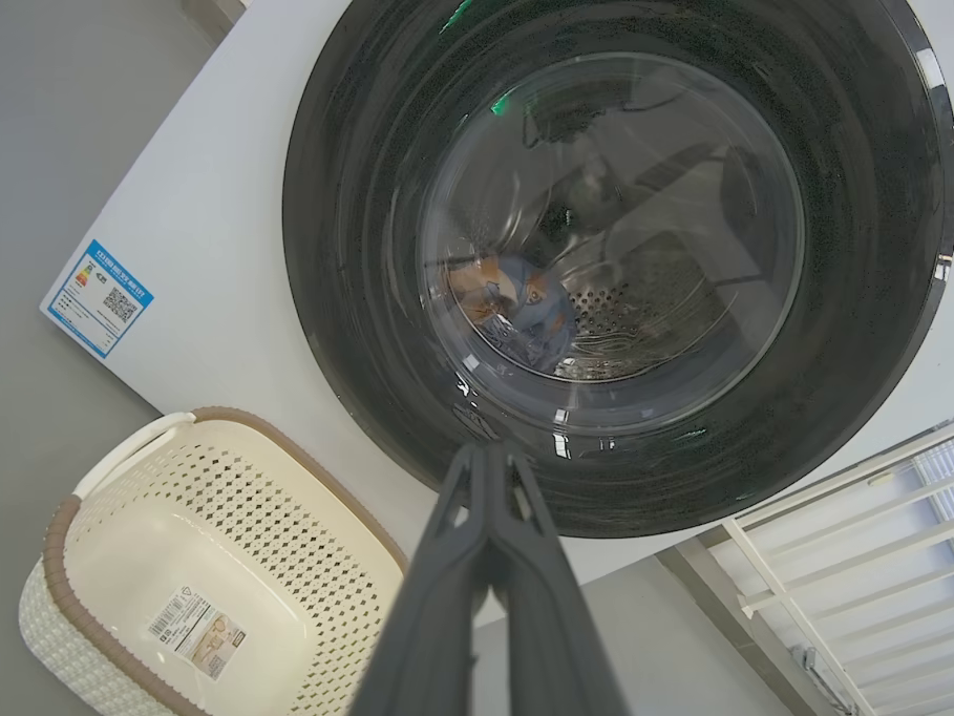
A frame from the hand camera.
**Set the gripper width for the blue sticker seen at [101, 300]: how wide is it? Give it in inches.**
2.8

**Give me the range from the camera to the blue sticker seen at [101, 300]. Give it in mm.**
458

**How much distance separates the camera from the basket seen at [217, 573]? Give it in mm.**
488

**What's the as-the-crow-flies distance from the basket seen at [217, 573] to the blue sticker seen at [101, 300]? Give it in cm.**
27.8

